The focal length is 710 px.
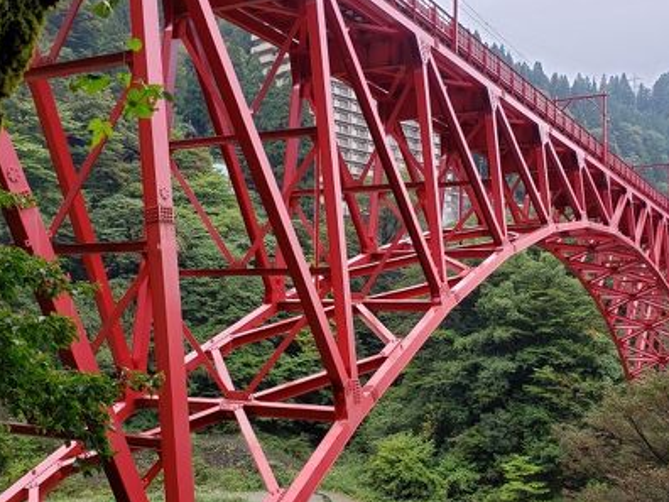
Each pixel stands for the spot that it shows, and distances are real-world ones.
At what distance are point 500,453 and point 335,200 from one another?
1935 centimetres

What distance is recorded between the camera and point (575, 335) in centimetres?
2519

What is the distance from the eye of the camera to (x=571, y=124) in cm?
1471

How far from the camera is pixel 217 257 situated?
2935cm

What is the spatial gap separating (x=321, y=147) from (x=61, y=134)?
7.11ft

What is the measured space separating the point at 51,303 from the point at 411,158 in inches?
244

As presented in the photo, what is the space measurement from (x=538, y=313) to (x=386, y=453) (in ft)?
24.5

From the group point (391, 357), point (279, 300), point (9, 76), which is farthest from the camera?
point (279, 300)

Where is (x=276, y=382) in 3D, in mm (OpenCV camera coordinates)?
(-2300, 5279, 28333)

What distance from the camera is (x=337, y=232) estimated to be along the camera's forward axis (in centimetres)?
634

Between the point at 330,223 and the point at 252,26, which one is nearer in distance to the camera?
the point at 330,223

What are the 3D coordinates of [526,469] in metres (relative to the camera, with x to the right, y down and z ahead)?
(5.91, 6.70, 21.20)

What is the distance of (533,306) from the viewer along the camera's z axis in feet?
82.9

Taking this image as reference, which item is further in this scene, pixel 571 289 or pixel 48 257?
pixel 571 289

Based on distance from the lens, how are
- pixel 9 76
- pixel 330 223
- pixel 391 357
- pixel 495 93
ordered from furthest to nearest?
pixel 495 93 > pixel 391 357 > pixel 330 223 > pixel 9 76

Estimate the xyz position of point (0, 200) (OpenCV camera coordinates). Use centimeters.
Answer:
(-139, -21, 309)

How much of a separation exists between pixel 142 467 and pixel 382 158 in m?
17.7

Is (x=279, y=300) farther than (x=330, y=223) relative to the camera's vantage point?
Yes

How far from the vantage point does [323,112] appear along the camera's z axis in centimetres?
653

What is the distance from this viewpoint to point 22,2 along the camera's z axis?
6.98 ft

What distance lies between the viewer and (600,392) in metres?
22.0

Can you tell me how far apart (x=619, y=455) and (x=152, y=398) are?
7043mm

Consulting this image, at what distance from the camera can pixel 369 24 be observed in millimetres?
9289
